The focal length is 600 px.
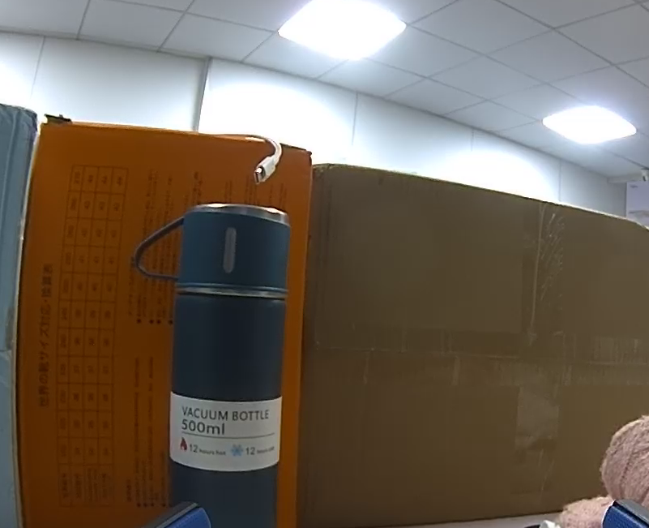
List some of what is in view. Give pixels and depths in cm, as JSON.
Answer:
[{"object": "dark blue vacuum bottle", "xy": [229, 402], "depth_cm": 31.6}, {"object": "orange box", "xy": [108, 329], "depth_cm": 37.4}, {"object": "large brown carton", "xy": [488, 354], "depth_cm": 46.5}]

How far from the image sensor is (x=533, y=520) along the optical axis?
452 mm

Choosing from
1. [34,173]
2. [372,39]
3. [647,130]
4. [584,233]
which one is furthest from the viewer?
[647,130]

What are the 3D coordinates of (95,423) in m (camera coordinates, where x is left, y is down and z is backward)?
(0.153, 0.098, -0.366)

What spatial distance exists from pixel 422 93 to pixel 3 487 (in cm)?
426.9

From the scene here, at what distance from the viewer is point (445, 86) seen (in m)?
4.056

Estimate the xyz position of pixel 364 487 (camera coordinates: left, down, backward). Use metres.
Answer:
(-0.028, 0.166, -0.430)

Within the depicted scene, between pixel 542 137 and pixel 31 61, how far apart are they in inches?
153.41

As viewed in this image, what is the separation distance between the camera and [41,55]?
133.52 inches

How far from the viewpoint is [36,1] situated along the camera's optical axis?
2972mm

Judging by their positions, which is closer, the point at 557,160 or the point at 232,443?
the point at 232,443

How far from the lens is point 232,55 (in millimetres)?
3828

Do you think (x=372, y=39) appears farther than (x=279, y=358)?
Yes

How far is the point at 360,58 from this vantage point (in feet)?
12.383

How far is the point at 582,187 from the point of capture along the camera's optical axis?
203.88 inches

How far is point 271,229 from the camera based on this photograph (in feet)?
1.083

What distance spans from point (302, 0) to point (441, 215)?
2.991 meters

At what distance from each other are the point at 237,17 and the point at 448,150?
2050mm
